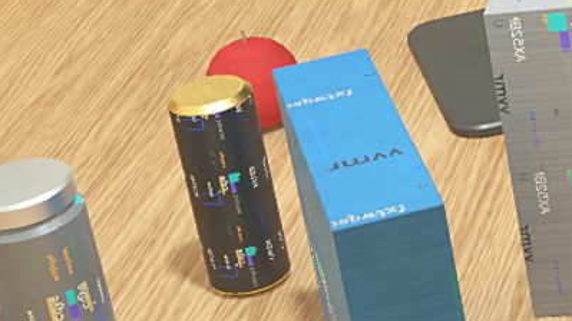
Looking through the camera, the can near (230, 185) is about 1.31 meters away.
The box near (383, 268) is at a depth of 1.05 meters.
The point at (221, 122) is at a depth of 1.29 meters.
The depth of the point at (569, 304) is 1.24 meters.
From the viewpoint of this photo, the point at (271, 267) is 1.34 meters away.
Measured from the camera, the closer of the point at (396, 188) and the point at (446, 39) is the point at (396, 188).
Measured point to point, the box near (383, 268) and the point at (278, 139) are 0.52 meters apart.
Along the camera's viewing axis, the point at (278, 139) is 1.56 meters out.
